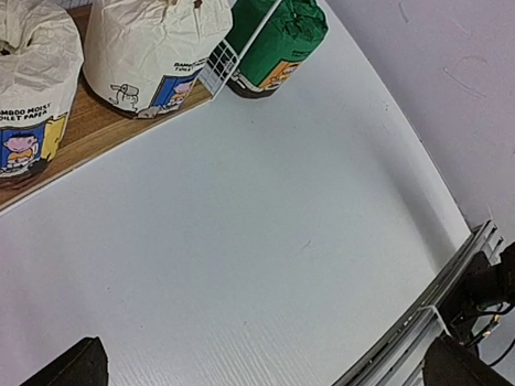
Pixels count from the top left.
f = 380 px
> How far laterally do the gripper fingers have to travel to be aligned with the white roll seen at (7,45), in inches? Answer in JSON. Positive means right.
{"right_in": -7.4}
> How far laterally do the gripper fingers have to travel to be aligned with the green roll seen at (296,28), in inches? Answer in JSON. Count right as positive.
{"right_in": 1.3}
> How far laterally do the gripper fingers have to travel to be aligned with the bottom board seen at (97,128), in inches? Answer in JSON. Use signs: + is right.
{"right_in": -6.4}
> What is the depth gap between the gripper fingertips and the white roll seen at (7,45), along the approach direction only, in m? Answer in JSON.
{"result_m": 0.172}
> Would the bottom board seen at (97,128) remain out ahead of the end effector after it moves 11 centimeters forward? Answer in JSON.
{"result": true}
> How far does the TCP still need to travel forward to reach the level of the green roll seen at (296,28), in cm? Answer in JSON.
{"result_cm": 38.3}
